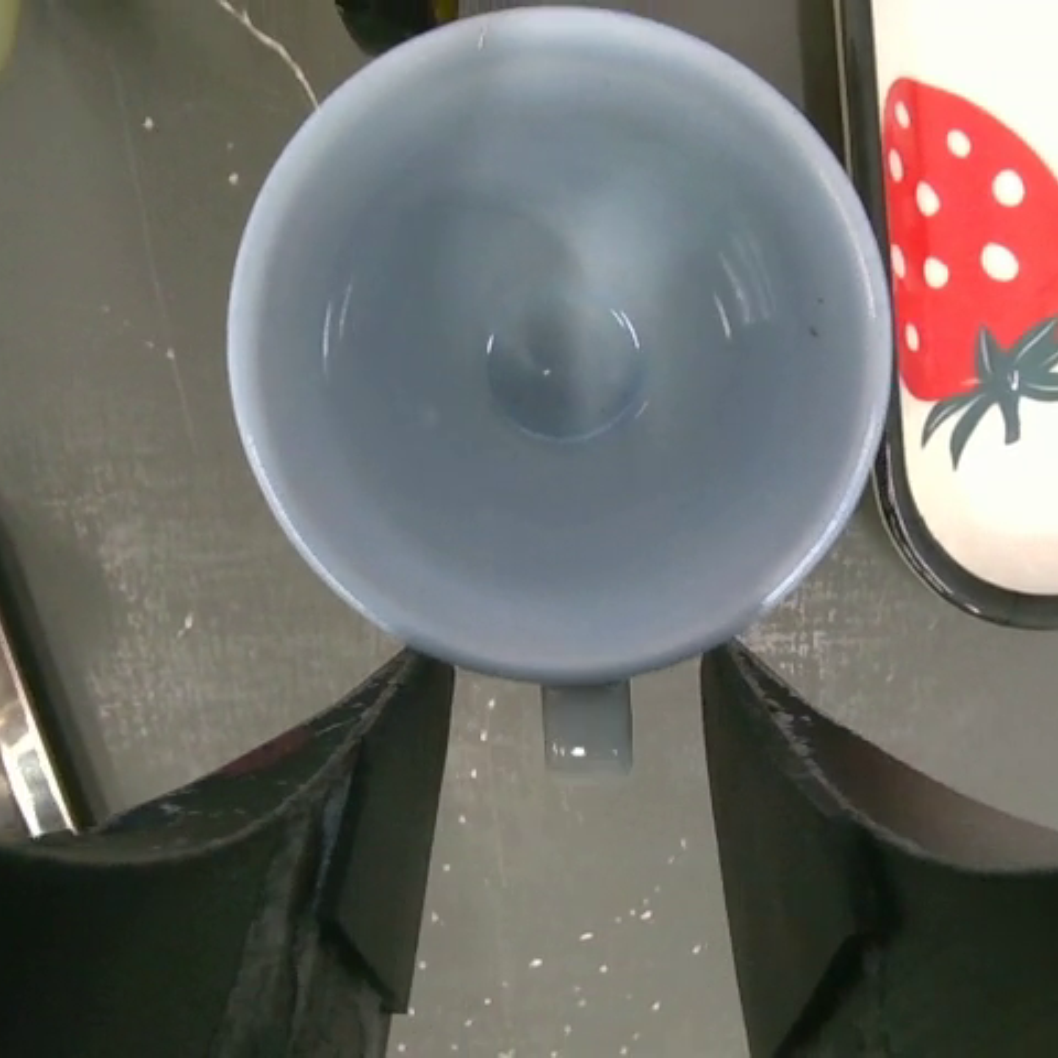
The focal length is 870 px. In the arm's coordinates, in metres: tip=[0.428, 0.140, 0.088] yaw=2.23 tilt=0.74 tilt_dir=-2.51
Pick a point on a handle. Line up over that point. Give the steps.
Handle: pixel (578, 706)
Spot straight below the gripper: (577, 653)
Error right in the image ≈ 0.000 m
Error up in the image ≈ -0.004 m
Image right, in the arm's axes = (cos(yaw), sin(yaw)) = (cos(2.23), sin(2.23)) = (-0.612, 0.790)
Image up, in the arm's axes = (-sin(yaw), cos(yaw)) = (-0.790, -0.612)
Move = error right · image right + error up · image up = 0.000 · (-0.612, 0.790) + (-0.004) · (-0.790, -0.612) = (0.003, 0.002) m
Goal = tip + move = (0.428, 0.140) + (0.003, 0.002) = (0.431, 0.142) m
Length of the move = √(0.003² + 0.002²) = 0.004 m
Lined up before the move (within 0.02 m)? 0.004 < 0.02, so yes
